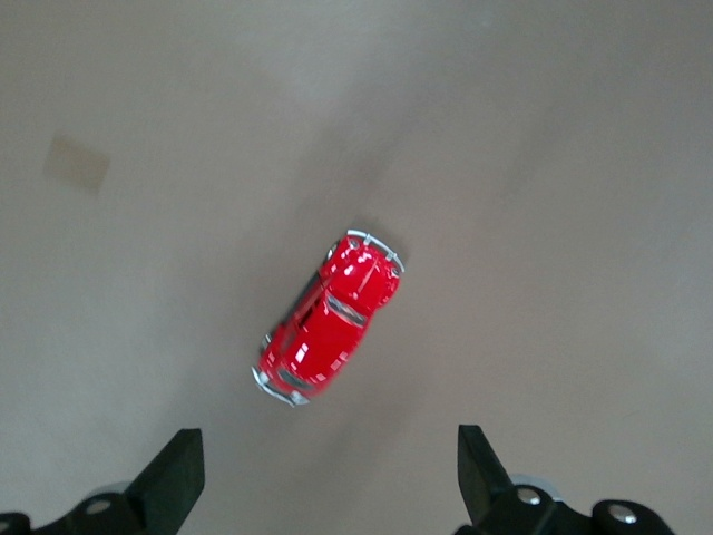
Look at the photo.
Tell me how far into the scene the toy at pixel (x=330, y=319) sits, measured from the camera.
A: 52.6 cm
B: 24.1 cm
B

how far is the toy at pixel (x=330, y=319) from the spot at pixel (x=533, y=221) in real life
A: 14.9 cm
B: 28.5 cm
A

For this image, determine the depth of the spot at pixel (x=692, y=504).
A: 58.0 cm
B: 37.0 cm
B

Is the spot at pixel (x=18, y=419) in front of the spot at pixel (x=575, y=392), as seen from the camera?
A: Yes
B: No
A

what depth is the spot at pixel (x=401, y=341) at
A: 61.0 cm
B: 28.7 cm
B

Quick check: how far is the spot at pixel (x=401, y=341) from the spot at pixel (x=430, y=156)?
A: 8.3 cm
B: 12.0 cm
B

